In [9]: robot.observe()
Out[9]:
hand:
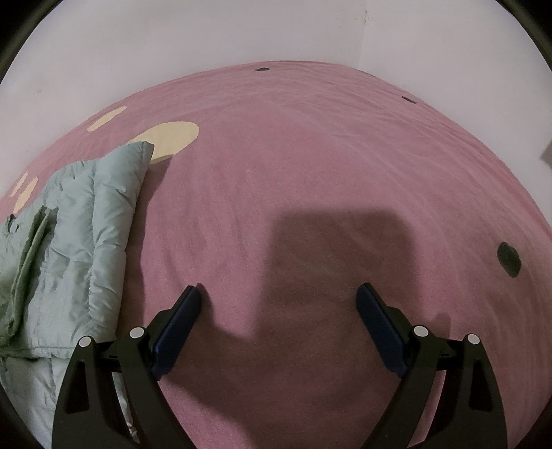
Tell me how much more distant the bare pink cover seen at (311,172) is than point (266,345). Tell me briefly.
3.0 inches behind.
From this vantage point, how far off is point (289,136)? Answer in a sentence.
The camera is 8.1 inches from point (289,136).
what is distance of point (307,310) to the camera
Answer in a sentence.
It's about 4.2 inches away.
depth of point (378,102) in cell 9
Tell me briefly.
Roughly 11.9 inches from the viewpoint.
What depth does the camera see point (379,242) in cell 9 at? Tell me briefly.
About 5.2 inches from the camera.
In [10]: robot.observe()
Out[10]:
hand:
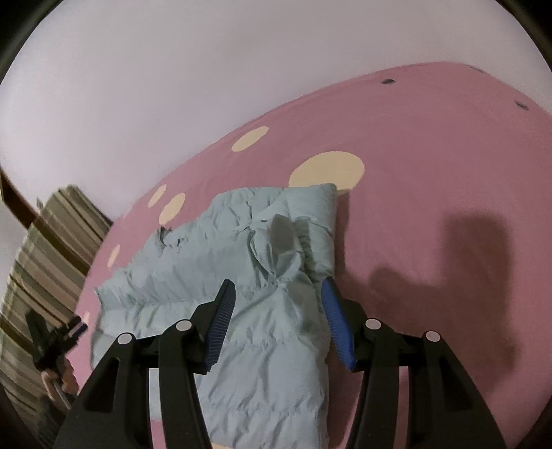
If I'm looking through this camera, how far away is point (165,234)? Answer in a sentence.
I'd say 16.3 inches.
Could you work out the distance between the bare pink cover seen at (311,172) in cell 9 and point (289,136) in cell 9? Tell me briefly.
About 2.4 inches apart.
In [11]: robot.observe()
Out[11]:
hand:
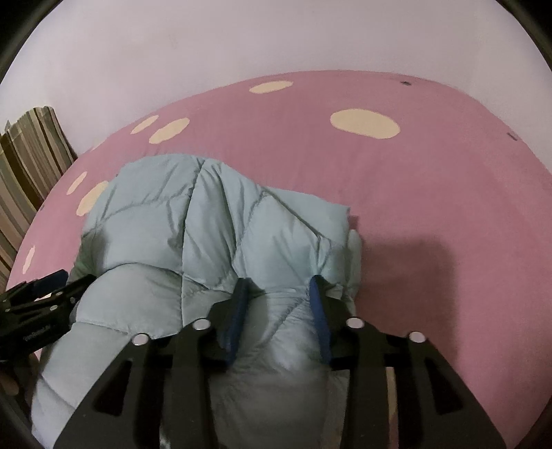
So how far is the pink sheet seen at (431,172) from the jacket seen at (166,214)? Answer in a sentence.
That's roughly 10.1 inches.
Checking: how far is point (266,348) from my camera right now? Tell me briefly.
Maybe 3.4 inches.
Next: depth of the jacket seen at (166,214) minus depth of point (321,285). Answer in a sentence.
The jacket seen at (166,214) is farther by 1.5 inches.
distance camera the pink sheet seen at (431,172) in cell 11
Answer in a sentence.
The camera is 7.3 inches from the pink sheet seen at (431,172) in cell 11.
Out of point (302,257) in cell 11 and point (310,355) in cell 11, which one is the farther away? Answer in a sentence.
That would be point (302,257) in cell 11.
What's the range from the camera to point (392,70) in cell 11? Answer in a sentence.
It's 15.5 inches away.
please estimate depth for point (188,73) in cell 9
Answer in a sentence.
It's about 17.4 inches away.
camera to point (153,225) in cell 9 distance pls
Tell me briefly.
5.5 inches or so.
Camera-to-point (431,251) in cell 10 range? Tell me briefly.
Around 6.1 inches.
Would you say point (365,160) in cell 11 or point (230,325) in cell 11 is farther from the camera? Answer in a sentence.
My answer is point (365,160) in cell 11.
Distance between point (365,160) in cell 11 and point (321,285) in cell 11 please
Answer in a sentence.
It comes to 6.6 inches.
